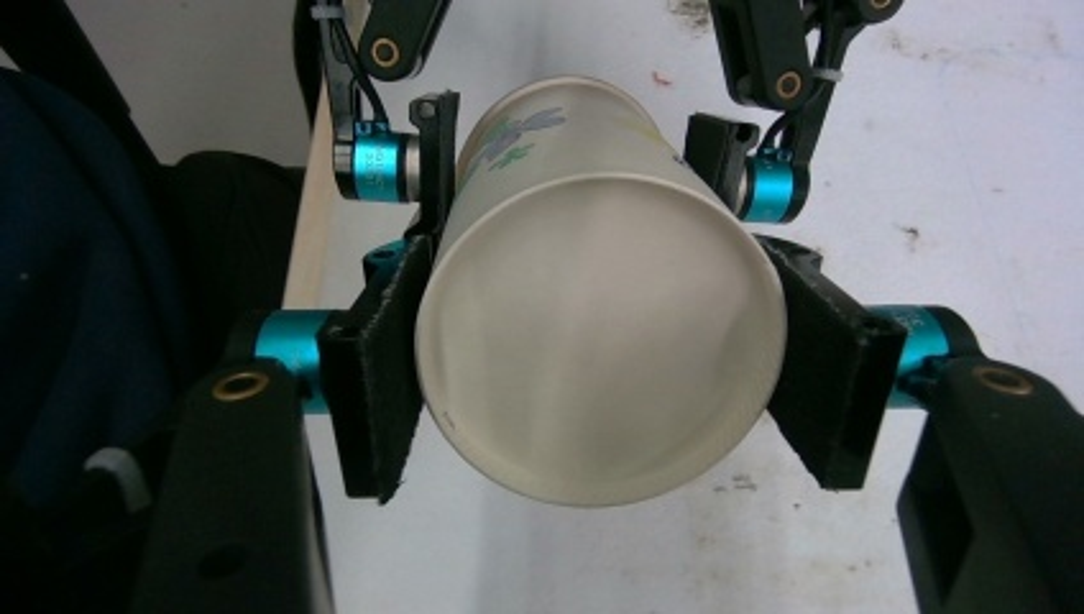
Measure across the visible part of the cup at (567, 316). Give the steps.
Physical span ≈ 5.3 cm
Edge pixels: (439, 425), (712, 193)
Span in pixels = sqrt((712 - 439)^2 + (425 - 193)^2) = 358 px
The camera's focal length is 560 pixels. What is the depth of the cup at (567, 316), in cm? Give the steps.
Distance from the camera = focal length * physical span / span in pixels = 560 * 5.3 / 358 = 8.3 cm
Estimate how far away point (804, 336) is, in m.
0.08
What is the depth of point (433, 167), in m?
0.10
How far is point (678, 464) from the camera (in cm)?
8.9
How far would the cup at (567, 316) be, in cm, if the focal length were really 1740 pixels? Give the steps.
Distance from the camera = focal length * physical span / span in pixels = 1740 * 5.3 / 358 = 25.8 cm
